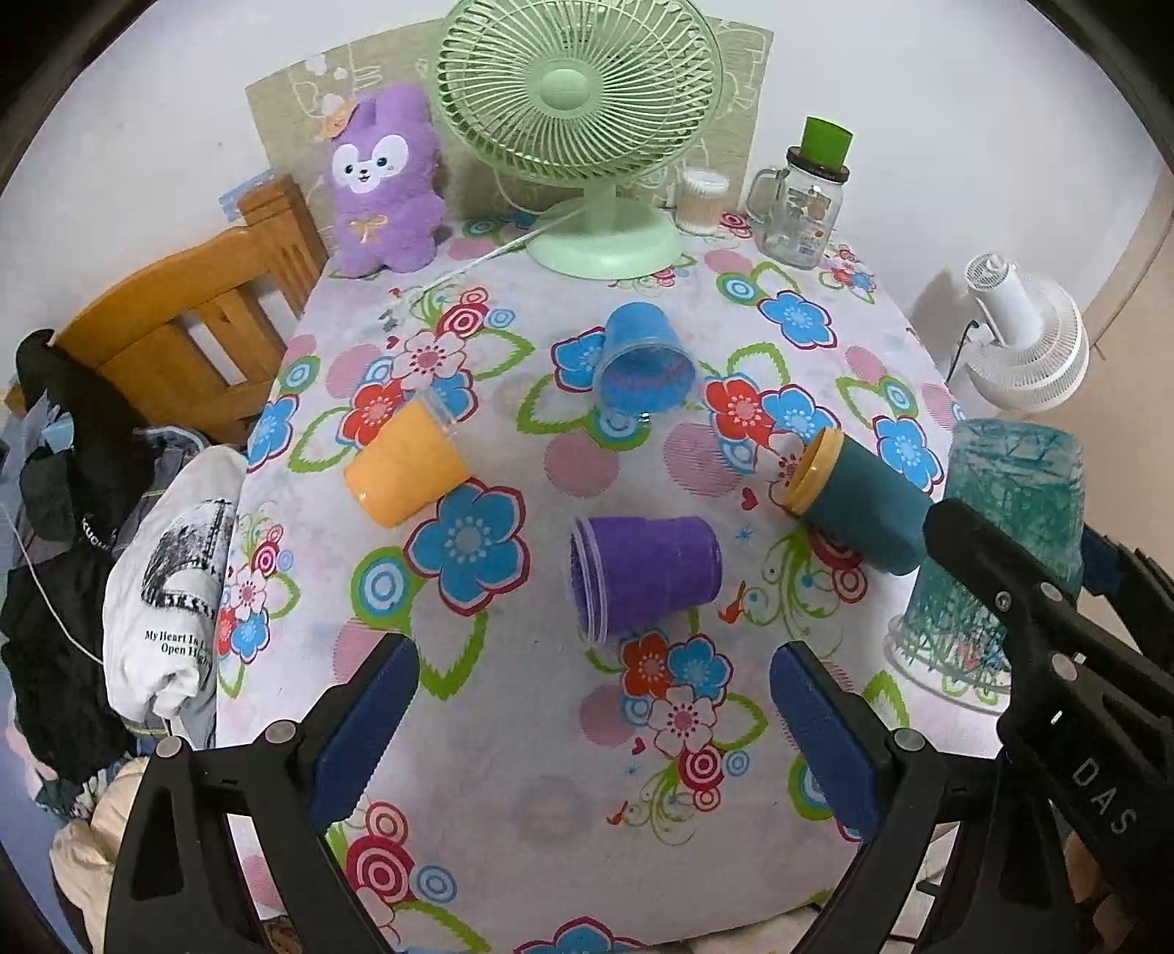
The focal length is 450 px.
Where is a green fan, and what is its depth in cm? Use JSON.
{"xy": [577, 124], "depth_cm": 23.3}
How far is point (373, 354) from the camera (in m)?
0.37
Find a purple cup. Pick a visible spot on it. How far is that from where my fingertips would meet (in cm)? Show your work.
Where the fingertips would meet: at (590, 629), depth ≈ 13.1 cm
Purple cup: at (637, 571), depth ≈ 21.8 cm
Ahead = object depth − fingertip depth = 21.8 − 13.1 = 8.7 cm
Right of the fingertips ≈ 2.3 cm
Down from the fingertips ≈ -0.6 cm
Distance = √(ahead² + right² + down²) = √(8.7² + 2.3² + (-0.6)²) = 9.0 cm
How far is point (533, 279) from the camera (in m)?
0.41
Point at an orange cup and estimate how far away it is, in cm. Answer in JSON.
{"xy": [409, 465], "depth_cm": 25.7}
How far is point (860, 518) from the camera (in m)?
0.26
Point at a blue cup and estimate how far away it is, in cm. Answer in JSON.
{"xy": [646, 372], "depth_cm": 34.3}
